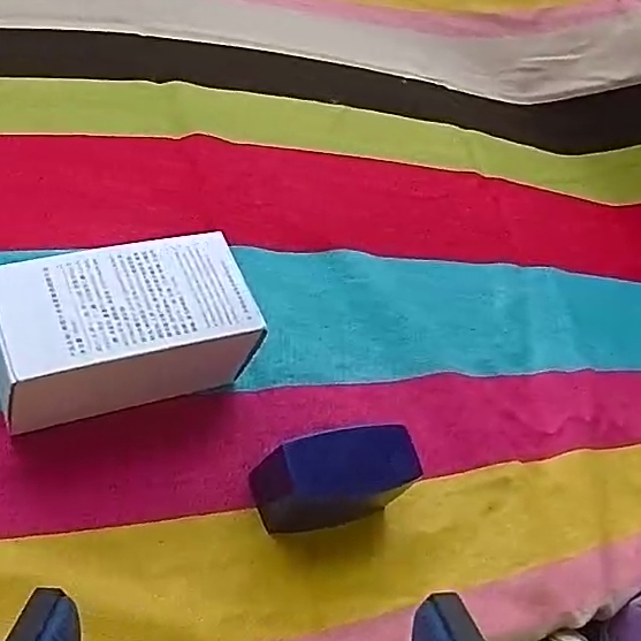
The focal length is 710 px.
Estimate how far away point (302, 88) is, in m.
0.361
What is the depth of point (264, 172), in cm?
31.4
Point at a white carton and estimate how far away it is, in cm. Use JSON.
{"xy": [154, 320], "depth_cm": 21.2}
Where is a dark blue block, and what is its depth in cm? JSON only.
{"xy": [341, 475], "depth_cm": 22.0}
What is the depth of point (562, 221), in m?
0.390
